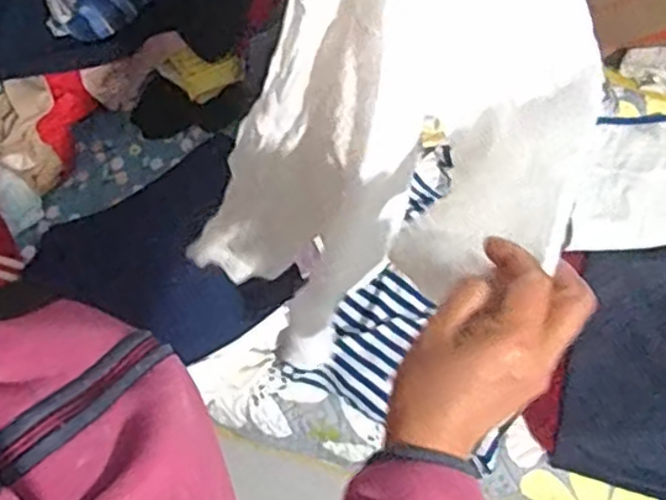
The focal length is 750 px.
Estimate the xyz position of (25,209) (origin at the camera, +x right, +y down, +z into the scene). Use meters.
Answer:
(-0.418, -0.057, 1.051)

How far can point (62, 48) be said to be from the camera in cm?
100.1

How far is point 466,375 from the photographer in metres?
0.388

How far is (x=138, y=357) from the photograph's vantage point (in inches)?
17.20

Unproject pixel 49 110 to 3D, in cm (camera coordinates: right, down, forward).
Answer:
(-37.3, -18.6, 101.4)

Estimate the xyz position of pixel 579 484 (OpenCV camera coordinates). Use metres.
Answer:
(0.311, 0.295, 0.928)

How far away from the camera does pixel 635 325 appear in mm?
1005

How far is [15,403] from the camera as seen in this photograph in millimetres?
373

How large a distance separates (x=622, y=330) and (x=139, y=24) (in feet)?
2.541

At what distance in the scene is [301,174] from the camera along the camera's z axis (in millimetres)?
657

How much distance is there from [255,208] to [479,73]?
28.2cm

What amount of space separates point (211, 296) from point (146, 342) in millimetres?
536

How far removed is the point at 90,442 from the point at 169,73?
781 mm

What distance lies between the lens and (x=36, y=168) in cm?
103.9

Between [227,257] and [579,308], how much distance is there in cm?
50.8

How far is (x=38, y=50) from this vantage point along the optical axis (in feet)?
3.289

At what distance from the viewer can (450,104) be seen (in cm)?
53.6

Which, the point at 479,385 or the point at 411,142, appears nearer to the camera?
the point at 479,385

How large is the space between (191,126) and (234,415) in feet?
1.350
